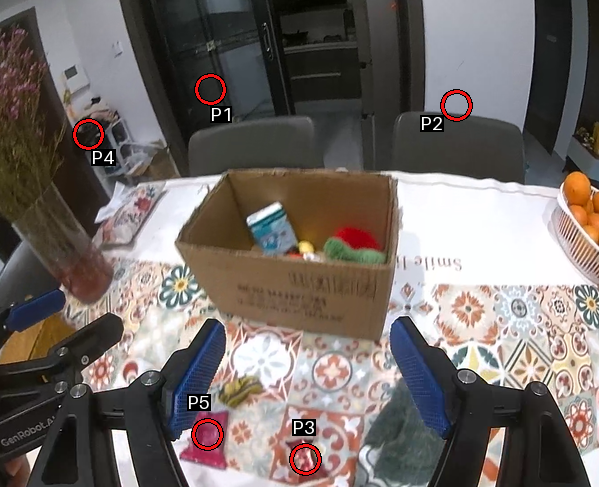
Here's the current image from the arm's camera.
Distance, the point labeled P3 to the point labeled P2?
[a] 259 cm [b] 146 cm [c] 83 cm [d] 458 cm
b
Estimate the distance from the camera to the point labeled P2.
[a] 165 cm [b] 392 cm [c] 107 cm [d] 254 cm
c
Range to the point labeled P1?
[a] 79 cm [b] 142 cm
b
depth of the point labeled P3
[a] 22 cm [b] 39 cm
a
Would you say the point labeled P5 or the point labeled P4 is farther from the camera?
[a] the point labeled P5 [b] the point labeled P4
b
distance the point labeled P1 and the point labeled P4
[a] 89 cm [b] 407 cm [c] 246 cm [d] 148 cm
a
